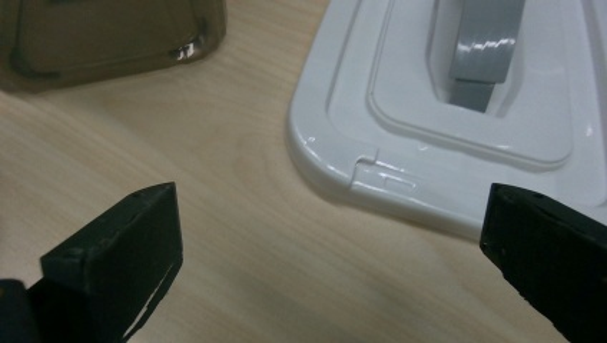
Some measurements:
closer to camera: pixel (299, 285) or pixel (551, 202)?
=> pixel (551, 202)
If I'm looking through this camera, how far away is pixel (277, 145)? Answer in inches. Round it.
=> ~6 inches
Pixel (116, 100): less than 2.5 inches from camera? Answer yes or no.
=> no
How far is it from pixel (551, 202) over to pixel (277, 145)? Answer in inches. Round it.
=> ~4 inches
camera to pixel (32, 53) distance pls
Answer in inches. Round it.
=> ~7 inches
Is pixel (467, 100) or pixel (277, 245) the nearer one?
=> pixel (277, 245)
